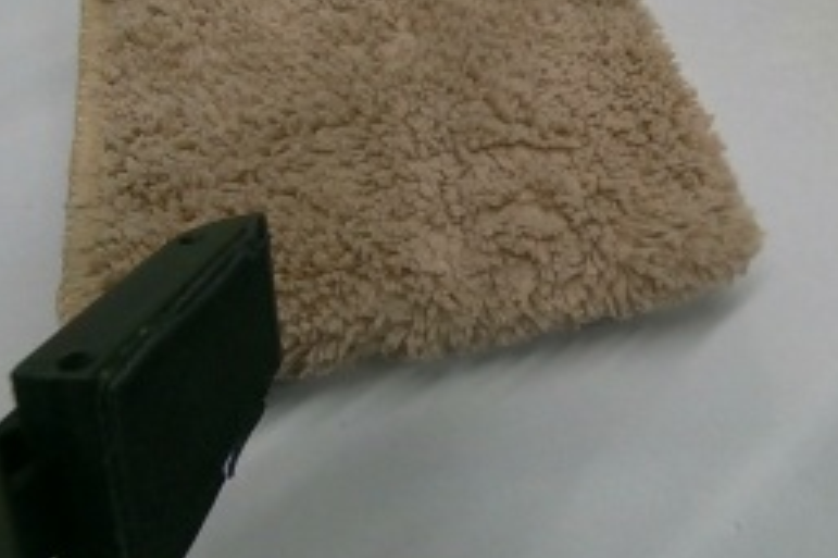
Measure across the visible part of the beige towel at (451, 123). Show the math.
True size ≈ 13.1 cm
Endpoints: (76, 131), (708, 118)
Size in the image = √((708 − 76)² + (131 − 118)²) = 632 px
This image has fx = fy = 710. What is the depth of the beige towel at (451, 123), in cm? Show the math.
Distance = focal length × true size ÷ size in the image = 710 × 13.1 ÷ 632 = 14.7 cm
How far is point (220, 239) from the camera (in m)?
0.08
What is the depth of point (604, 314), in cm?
13.7
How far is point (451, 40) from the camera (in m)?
0.16
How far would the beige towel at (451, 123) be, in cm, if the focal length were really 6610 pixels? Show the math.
Distance = focal length × true size ÷ size in the image = 6610 × 13.1 ÷ 632 = 137.0 cm
